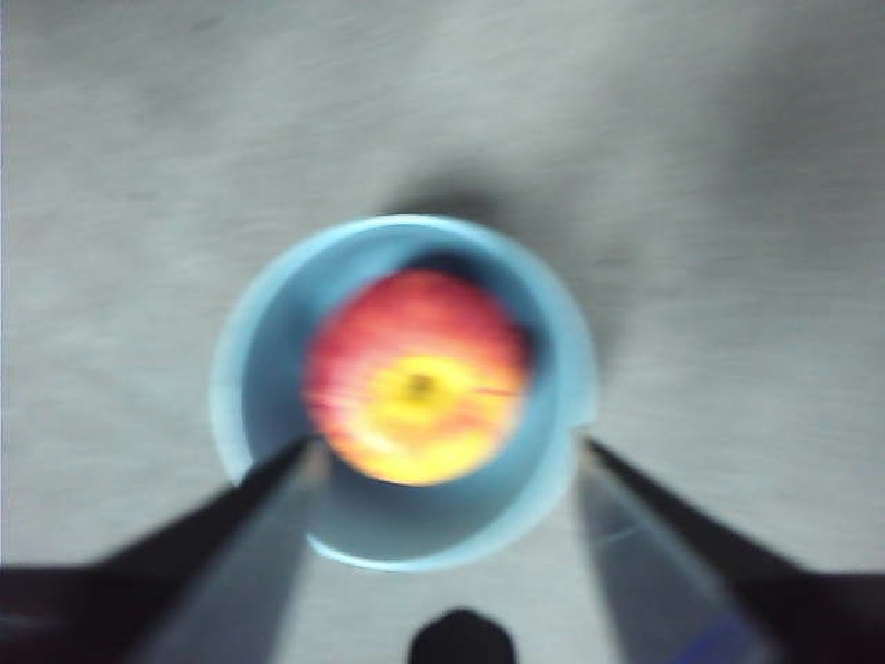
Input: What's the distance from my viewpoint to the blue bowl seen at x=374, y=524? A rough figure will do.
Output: Roughly 23 cm.
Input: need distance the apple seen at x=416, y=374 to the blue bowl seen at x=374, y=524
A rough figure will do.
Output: About 7 cm, straight-line.
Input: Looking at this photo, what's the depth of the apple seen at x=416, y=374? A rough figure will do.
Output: It's about 20 cm away.
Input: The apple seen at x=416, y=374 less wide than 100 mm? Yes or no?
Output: yes
